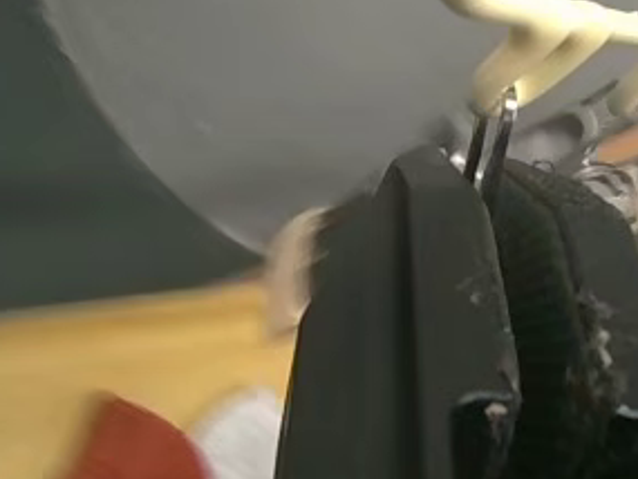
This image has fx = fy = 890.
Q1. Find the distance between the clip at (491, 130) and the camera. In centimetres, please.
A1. I'd say 9.1 centimetres.

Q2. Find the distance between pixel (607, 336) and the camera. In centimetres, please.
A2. I'd say 6.6 centimetres.

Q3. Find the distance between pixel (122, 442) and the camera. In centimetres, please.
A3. I'd say 32.7 centimetres.

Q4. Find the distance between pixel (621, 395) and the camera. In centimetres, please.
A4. I'd say 6.2 centimetres.

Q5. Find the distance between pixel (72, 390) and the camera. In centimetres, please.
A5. I'd say 32.2 centimetres.

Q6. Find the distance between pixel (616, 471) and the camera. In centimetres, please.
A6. I'd say 6.4 centimetres.

